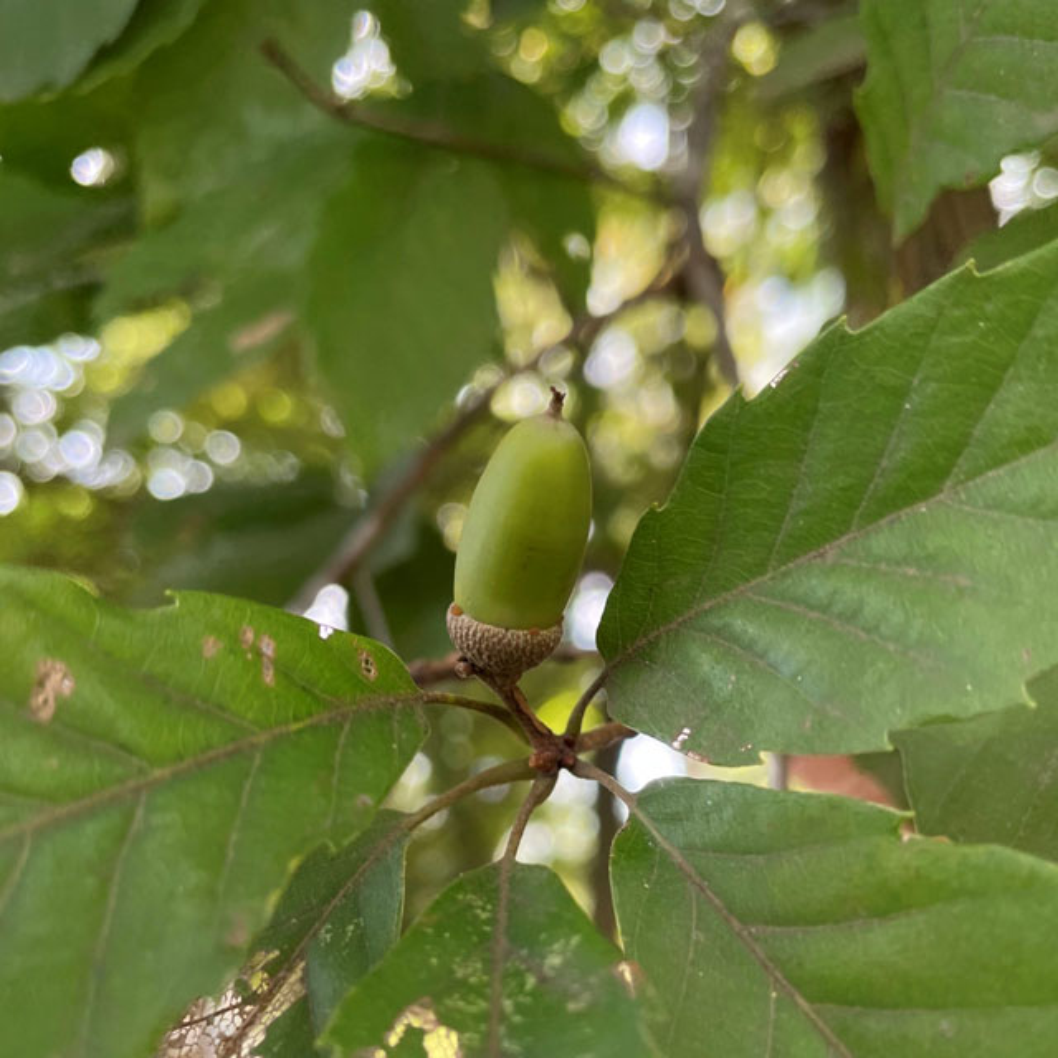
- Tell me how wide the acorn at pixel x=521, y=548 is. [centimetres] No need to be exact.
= 1
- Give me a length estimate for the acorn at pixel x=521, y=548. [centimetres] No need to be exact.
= 3
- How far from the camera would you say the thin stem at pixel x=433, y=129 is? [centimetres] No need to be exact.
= 26
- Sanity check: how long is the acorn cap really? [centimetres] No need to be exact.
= 1
